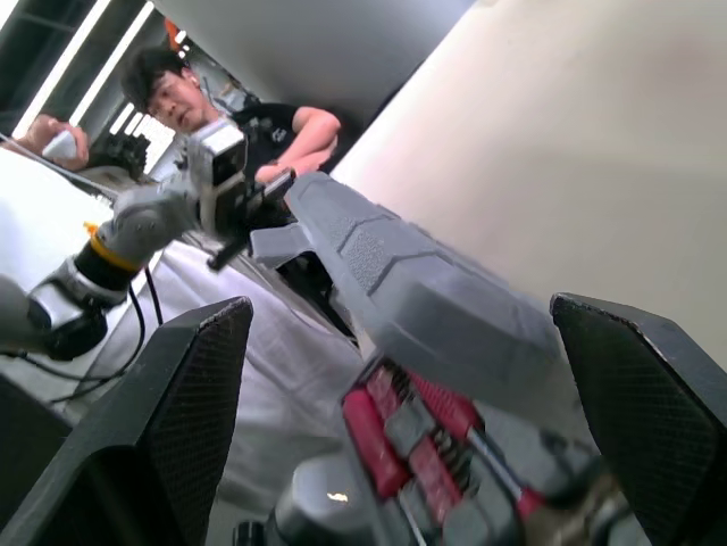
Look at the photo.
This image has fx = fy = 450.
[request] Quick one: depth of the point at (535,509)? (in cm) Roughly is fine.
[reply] 17cm
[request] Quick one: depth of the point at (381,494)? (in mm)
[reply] 244mm
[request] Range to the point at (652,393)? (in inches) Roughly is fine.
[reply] 3in
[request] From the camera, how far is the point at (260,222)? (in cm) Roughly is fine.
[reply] 40cm
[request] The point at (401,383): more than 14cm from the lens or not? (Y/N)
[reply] Y
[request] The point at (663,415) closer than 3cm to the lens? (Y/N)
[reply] N
